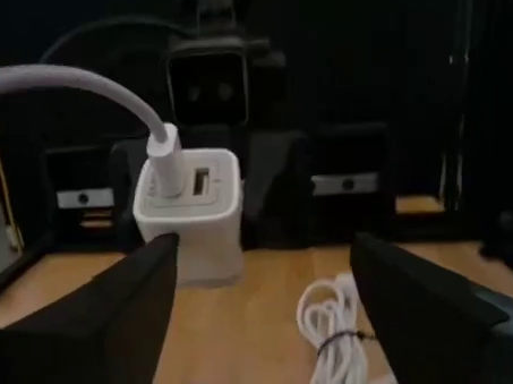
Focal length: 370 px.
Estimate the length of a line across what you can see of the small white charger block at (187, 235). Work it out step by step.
Actual size ~ 4.5 cm
Edges: (186, 150), (189, 285)
Size in the image = sqrt((189 - 186)**2 + (285 - 150)**2) = 135 px
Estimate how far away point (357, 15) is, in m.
1.052
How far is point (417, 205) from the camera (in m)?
0.667
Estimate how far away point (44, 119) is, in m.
1.250
